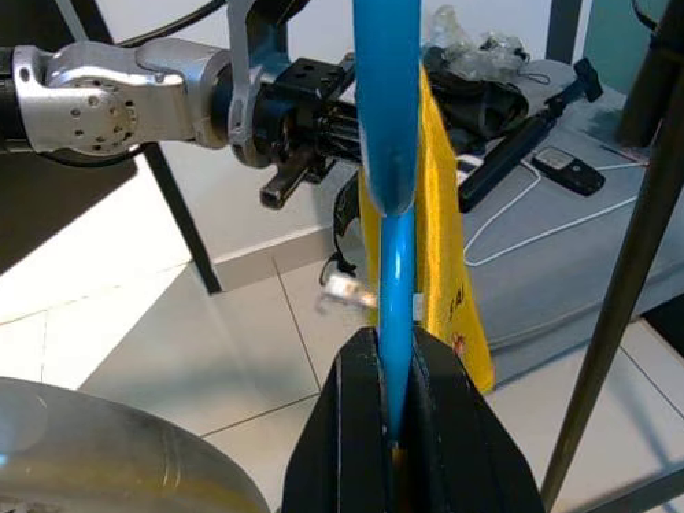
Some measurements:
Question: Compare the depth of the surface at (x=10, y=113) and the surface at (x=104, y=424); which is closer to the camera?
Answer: The surface at (x=10, y=113).

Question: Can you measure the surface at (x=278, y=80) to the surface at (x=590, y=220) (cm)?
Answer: 64.4 cm.

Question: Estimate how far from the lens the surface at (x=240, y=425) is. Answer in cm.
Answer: 104.4 cm.

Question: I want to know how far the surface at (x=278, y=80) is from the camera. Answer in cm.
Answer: 30.4 cm.

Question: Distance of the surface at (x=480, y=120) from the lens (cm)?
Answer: 84.0 cm.

